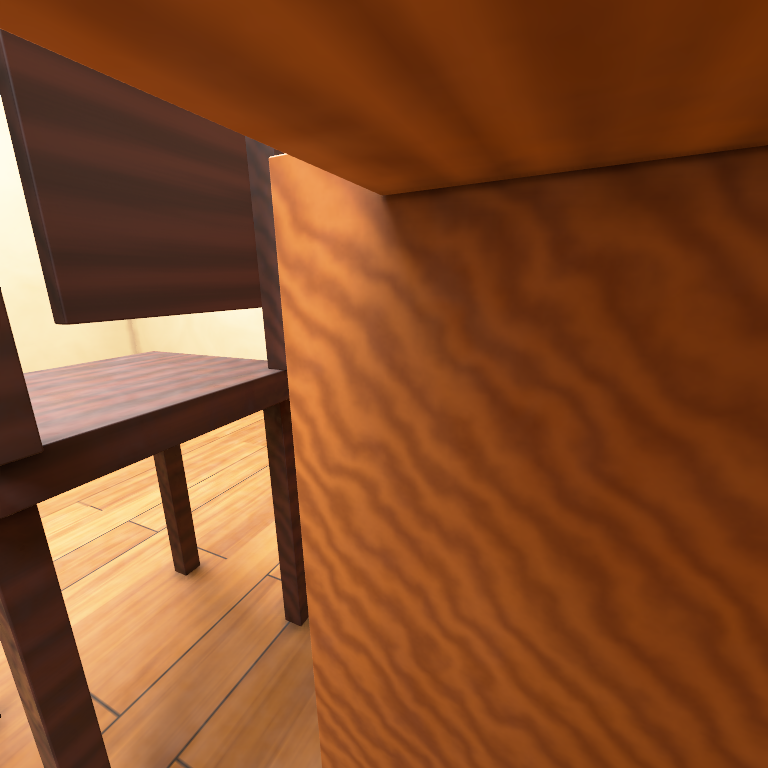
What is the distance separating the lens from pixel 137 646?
2.361 feet

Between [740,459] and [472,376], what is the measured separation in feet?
0.53

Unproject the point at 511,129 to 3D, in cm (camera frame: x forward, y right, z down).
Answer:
(16.1, 5.4, -10.7)

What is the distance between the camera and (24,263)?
2.07 m

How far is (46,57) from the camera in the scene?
30.3cm

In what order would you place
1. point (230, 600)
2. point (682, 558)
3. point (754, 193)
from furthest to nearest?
point (230, 600) > point (682, 558) > point (754, 193)

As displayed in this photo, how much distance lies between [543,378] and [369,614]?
0.29 m

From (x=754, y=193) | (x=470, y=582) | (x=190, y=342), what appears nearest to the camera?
(x=754, y=193)

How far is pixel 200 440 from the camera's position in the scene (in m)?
1.69

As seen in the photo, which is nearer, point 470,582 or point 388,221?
point 388,221

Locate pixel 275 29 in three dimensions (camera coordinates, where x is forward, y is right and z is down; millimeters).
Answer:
(95, -27, -88)

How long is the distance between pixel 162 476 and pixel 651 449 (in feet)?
2.94

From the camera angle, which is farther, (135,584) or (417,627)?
(135,584)

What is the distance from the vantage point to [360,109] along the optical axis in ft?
0.46

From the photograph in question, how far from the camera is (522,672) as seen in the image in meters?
0.32

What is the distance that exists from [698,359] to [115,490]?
61.35 inches

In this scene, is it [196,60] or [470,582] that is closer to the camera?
[196,60]

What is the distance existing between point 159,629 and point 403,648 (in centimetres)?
64.0

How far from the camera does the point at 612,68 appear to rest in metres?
0.12

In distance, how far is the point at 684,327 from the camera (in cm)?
21.8

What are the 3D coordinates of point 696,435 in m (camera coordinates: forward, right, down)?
(0.228, 0.186, 0.031)

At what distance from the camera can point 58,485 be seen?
0.34 m

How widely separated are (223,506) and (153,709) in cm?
59.4
